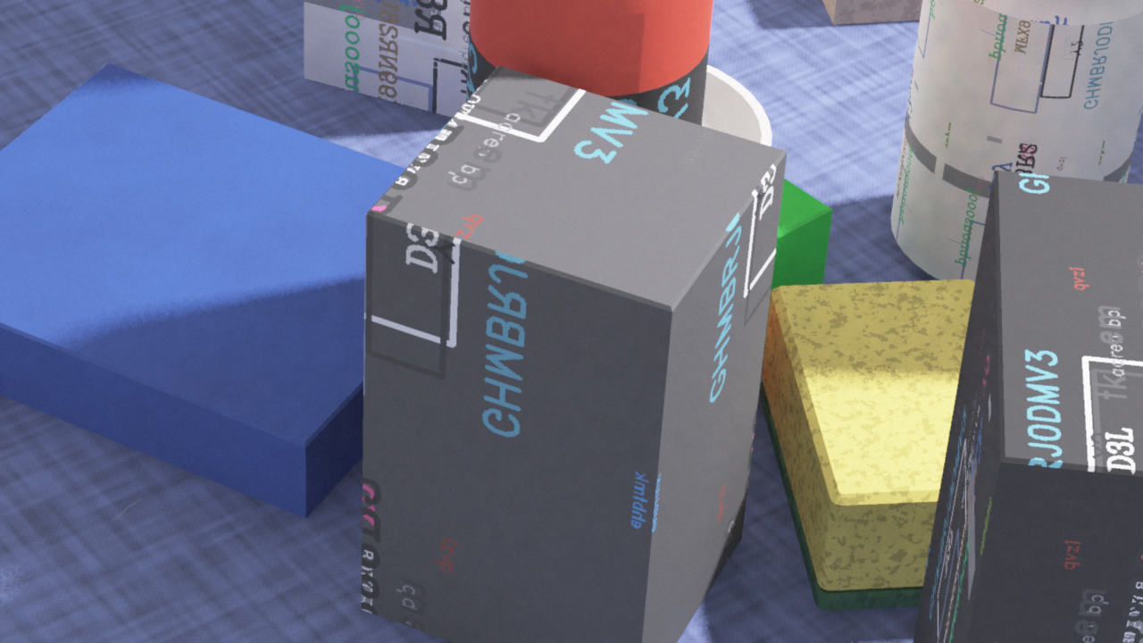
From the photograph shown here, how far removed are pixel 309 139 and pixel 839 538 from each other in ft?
0.703

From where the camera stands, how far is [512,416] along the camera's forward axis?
67.6cm

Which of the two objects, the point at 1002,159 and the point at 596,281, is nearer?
the point at 596,281

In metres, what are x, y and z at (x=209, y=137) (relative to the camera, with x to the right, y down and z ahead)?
(-0.104, -0.053, 0.848)

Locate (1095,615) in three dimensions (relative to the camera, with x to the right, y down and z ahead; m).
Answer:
(0.103, 0.058, 0.585)

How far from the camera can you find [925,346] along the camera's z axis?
2.523 ft

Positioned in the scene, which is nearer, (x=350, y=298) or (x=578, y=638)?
(x=578, y=638)

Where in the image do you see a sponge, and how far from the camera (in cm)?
[863, 428], 74.2 cm

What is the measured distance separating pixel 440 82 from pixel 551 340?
25.7 cm

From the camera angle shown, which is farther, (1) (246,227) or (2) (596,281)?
(1) (246,227)

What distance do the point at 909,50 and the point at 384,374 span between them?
32.1 centimetres

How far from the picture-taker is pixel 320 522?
76.1 centimetres

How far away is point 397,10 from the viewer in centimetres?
89.1

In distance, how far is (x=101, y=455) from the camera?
77.7 centimetres

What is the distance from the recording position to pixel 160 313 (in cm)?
78.4

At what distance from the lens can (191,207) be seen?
82.2 centimetres

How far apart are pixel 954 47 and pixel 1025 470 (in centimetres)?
26.1

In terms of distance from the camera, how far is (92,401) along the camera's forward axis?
0.776 m
